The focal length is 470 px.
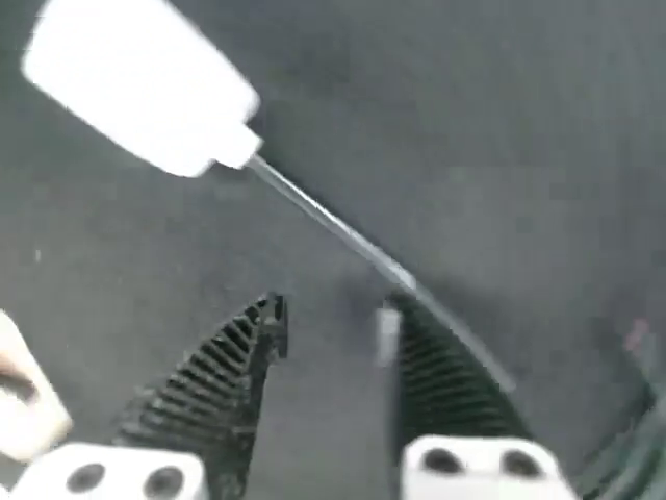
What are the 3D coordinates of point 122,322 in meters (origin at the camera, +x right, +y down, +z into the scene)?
(-0.080, 0.031, 0.186)

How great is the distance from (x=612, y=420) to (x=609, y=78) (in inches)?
4.85

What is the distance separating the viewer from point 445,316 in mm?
161

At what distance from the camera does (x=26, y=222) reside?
6.66 inches

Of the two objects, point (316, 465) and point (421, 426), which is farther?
point (316, 465)

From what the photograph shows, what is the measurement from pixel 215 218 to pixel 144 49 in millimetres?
54

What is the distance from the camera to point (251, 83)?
5.21 inches

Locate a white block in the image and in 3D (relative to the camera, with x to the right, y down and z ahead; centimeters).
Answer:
[20,405], at (-13.6, 7.2, 21.0)

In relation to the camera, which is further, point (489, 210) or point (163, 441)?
point (489, 210)

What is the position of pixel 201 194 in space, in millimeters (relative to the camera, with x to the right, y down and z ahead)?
(-41, -16, 152)

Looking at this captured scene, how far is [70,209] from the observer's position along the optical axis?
0.536 ft

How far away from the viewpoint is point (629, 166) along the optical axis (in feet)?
0.42

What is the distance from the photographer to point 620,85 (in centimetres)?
11.9

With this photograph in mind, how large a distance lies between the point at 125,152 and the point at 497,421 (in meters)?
0.13

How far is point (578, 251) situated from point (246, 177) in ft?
0.34

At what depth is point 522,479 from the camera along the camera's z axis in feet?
0.25

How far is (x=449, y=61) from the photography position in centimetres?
12.2
